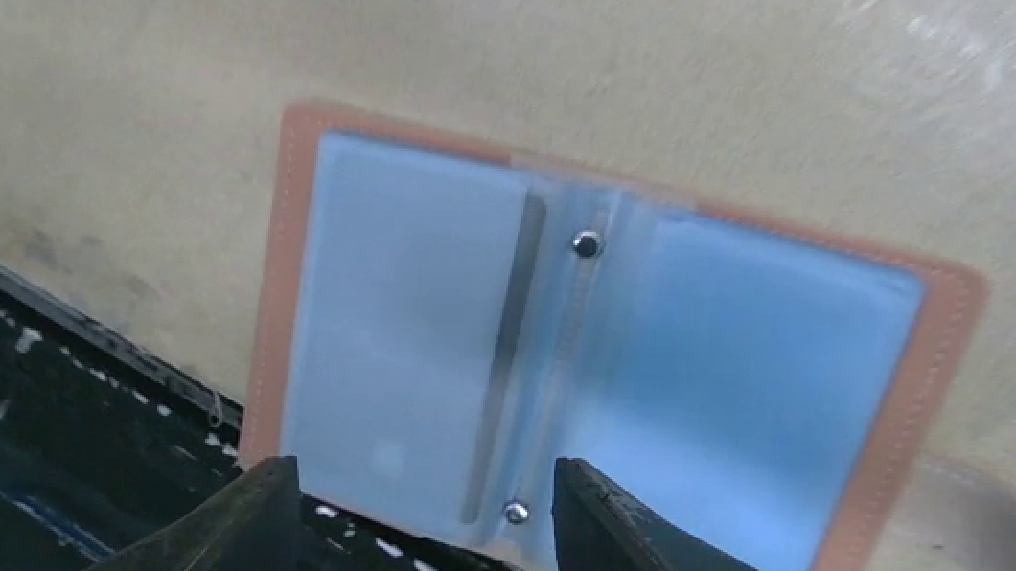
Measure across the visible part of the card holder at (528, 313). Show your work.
Real span ≈ 16.0 cm
Edge pixels: (264, 297), (910, 463)
Apparent span = √((910 - 264)² + (463 - 297)²) = 667 px
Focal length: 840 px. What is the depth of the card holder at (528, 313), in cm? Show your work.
Distance from the camera = focal length × real span / apparent span = 840 × 16.0 / 667 = 20.1 cm
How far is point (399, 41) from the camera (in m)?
0.194
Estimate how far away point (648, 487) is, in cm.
19.7
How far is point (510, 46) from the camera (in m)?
0.186
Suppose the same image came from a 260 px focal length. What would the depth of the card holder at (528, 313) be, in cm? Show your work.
Distance from the camera = focal length × real span / apparent span = 260 × 16.0 / 667 = 6.2 cm
